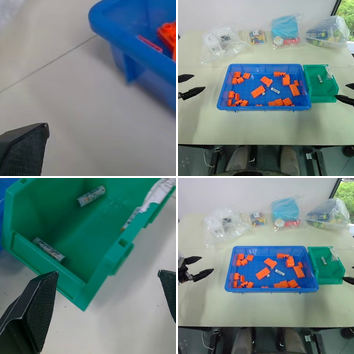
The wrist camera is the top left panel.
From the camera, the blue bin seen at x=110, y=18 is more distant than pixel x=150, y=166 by 50 millimeters.
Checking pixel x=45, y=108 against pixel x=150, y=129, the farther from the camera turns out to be pixel x=45, y=108.
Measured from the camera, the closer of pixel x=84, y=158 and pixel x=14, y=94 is pixel x=84, y=158.
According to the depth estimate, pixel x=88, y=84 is 275 millimeters from the camera.
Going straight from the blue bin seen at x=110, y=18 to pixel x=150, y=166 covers 125 millimeters.
